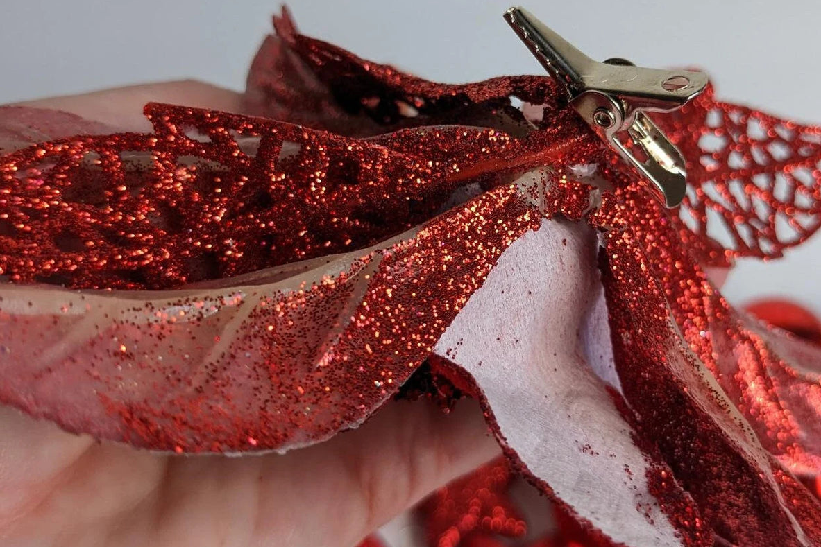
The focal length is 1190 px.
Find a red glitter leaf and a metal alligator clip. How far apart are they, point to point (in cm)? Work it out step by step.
Red glitter leaf: at (783, 373), depth ≈ 24.0 cm
Metal alligator clip: at (618, 100), depth ≈ 20.3 cm
Difference across the image ≈ 6.2 cm
Depth difference = 24.0 − 20.3 = 3.7 cm
Distance = √(difference across the image² + depth difference²) = √(6.2² + 3.7²) = 7.2 cm
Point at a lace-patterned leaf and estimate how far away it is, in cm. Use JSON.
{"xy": [378, 91], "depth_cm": 23.0}
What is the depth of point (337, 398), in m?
0.188
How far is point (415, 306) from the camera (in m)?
0.193
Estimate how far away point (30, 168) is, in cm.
18.5
